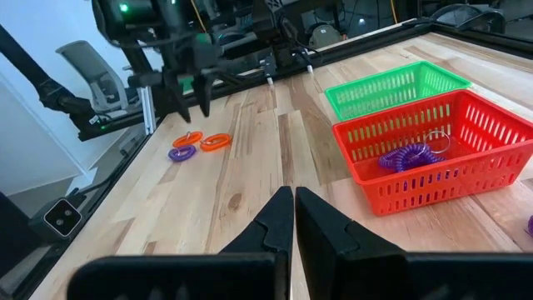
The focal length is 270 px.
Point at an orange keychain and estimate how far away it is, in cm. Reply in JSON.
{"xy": [187, 140], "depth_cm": 55.6}
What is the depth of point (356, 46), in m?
0.71
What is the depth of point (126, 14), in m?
0.38
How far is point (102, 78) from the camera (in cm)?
249.8
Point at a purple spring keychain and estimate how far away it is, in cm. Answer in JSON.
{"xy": [411, 157], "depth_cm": 28.1}
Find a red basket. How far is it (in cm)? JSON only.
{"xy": [487, 155], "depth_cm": 22.0}
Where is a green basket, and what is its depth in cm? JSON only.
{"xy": [419, 80], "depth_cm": 39.3}
